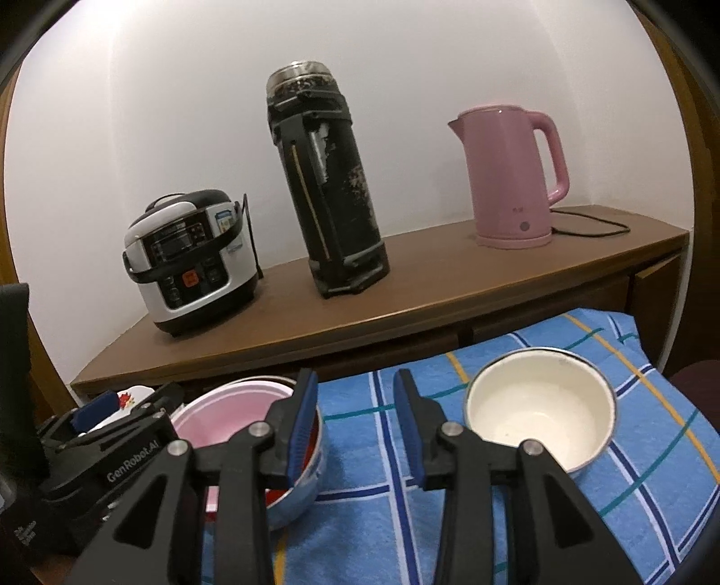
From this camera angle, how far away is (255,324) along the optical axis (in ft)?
1.139

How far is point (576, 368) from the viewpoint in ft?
0.466

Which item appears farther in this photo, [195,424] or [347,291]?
[347,291]

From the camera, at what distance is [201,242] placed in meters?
0.340

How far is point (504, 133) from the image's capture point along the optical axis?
0.992 ft

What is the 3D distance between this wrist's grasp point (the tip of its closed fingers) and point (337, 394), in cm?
13.4

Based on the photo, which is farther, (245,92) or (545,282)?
(245,92)

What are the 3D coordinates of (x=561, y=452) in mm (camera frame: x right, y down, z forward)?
(139, 96, 124)

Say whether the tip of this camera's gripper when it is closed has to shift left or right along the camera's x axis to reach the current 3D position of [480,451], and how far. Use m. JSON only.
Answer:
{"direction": "right", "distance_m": 0.035}

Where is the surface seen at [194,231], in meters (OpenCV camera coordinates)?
(-0.219, -0.107, 0.331)

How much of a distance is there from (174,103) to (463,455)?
2.849ft

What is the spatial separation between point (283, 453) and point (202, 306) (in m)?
0.345

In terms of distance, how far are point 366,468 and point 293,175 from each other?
29.8 cm

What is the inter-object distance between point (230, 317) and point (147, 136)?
626 mm

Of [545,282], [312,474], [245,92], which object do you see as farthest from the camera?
[245,92]

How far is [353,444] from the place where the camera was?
0.196 meters

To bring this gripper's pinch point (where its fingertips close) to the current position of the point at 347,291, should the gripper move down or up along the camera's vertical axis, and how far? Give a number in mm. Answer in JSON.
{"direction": "up", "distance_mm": 58}

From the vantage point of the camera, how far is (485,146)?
0.328 m

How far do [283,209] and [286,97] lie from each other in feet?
1.160

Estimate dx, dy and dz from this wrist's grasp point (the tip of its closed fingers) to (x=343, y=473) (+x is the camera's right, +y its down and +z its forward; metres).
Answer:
(-0.007, 0.083, 0.045)

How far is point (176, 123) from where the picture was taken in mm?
491

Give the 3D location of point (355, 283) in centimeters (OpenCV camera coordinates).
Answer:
(0.5, -3.1, 34.9)

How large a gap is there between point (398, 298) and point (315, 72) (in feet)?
1.047

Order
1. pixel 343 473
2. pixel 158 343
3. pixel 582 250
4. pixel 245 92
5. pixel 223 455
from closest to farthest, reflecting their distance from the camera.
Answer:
pixel 223 455
pixel 343 473
pixel 582 250
pixel 158 343
pixel 245 92

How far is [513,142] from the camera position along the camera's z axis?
304 mm

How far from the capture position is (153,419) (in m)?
0.098

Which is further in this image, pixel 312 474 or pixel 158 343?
pixel 158 343
